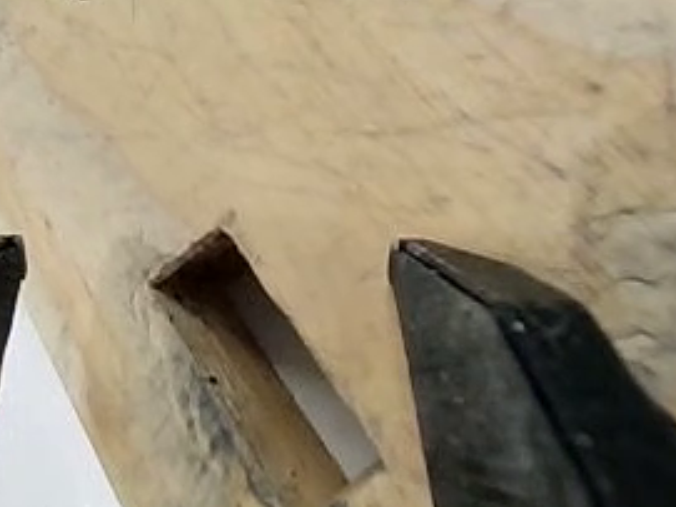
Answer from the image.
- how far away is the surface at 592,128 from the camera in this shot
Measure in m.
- 0.104 m
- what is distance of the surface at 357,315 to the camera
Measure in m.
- 0.099 m
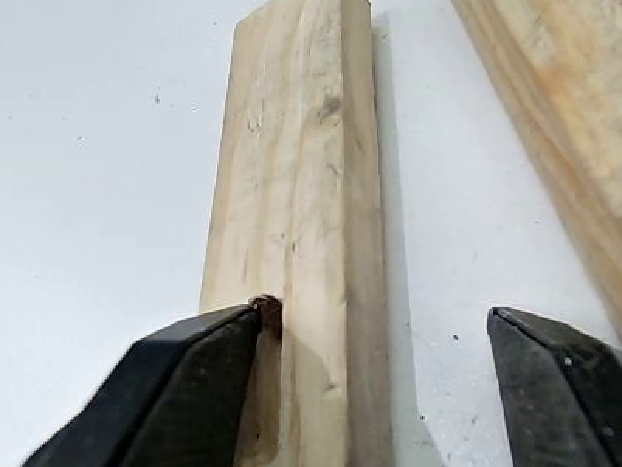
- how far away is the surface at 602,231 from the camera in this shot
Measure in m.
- 0.072 m
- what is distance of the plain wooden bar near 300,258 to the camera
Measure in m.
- 0.105 m
